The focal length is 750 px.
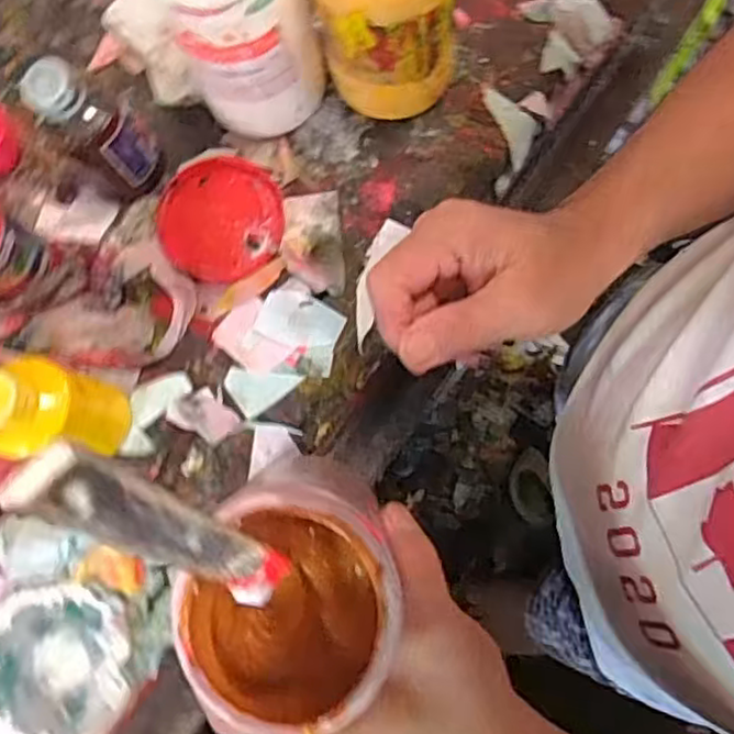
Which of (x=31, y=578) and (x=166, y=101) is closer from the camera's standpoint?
(x=31, y=578)

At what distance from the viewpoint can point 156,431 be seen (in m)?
0.55

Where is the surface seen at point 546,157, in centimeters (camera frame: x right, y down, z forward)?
(13.4, -15.7, 54.5)

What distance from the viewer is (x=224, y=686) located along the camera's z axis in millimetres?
314

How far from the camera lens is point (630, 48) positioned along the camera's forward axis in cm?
56.8

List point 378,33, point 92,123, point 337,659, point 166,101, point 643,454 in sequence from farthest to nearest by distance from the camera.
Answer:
point 166,101 > point 92,123 > point 378,33 > point 643,454 > point 337,659

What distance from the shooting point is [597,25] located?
1.879ft

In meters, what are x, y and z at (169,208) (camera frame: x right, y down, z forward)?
(-0.151, -0.122, 0.562)

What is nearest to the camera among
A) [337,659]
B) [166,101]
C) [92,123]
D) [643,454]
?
[337,659]

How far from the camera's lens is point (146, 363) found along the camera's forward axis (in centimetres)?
54.9

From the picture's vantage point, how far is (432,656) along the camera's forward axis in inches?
13.77

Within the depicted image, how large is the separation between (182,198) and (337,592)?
351mm

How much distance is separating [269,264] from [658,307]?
0.28 metres

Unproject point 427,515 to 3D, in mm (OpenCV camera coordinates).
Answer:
(117, 282, 1477)

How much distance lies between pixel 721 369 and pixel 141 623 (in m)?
0.40

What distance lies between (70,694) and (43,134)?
379 mm

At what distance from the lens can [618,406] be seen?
42.0cm

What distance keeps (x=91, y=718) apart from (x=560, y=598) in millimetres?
478

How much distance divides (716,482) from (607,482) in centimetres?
7.8

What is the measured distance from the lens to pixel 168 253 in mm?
560

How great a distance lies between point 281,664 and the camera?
1.094 ft

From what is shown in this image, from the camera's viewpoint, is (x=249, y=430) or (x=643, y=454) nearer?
(x=643, y=454)
